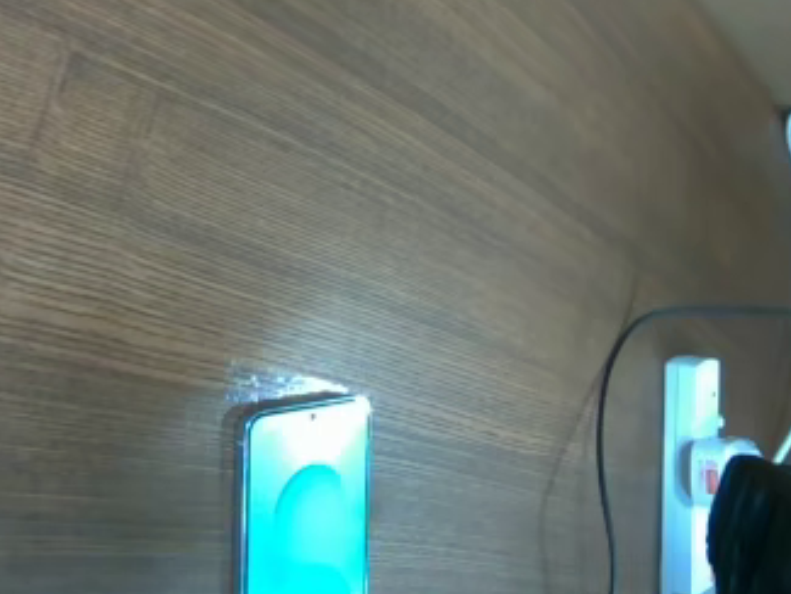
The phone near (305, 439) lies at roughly 33.9 cm from the camera.
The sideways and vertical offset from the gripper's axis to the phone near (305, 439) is 1.5 cm to the left and 16.4 cm down.
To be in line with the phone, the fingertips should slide 1.5 cm to the left.
